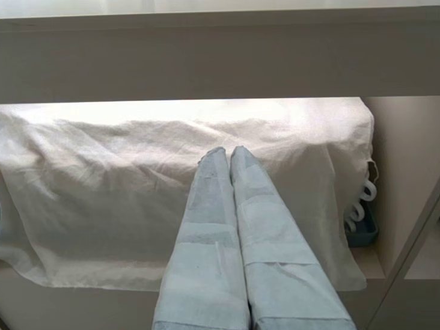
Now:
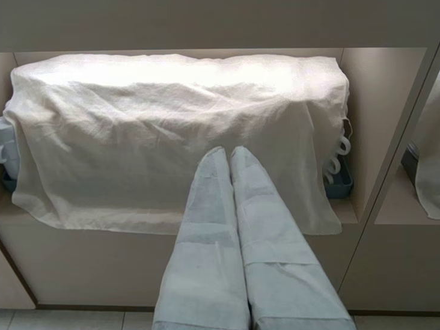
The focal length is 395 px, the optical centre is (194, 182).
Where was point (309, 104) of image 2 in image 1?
[329, 147]
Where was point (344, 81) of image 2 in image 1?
[368, 118]
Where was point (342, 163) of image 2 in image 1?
[367, 209]
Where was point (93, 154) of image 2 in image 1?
[83, 202]
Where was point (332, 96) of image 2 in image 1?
[355, 136]
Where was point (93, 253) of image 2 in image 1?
[86, 308]
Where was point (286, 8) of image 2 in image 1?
[310, 54]
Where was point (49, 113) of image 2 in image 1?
[33, 157]
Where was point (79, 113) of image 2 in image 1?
[66, 157]
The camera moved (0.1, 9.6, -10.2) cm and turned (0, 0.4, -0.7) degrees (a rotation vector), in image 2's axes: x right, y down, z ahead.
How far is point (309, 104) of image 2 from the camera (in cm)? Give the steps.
Match in image 1: (329, 147)
Lens distortion: small
Without the rotation = (329, 147) rotated by (0, -0.4, 0.7) degrees = (326, 149)
Shift in y = 149 − 104 = 45 px
Pixels from centre = 149 − 182 = -33 px
Depth = (focal length × move down − pixels from centre × move ahead) / shift = (395 × 9.6 − (-33) × (-10.2)) / 45 = (3792 − 336.6) / 45 = 3455.4 / 45 = 76.8 cm
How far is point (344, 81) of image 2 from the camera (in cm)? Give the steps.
Match in image 1: (368, 118)
Lens distortion: small
Without the rotation = (368, 118) rotated by (0, -0.4, 0.7) degrees = (365, 120)
Shift in y = 120 − 81 = 39 px
Pixels from centre = 120 − 182 = -62 px
Depth = (focal length × move down − pixels from centre × move ahead) / shift = (395 × 9.6 − (-62) × (-10.2)) / 39 = (3792 − 632.4) / 39 = 3159.6 / 39 = 81.0 cm
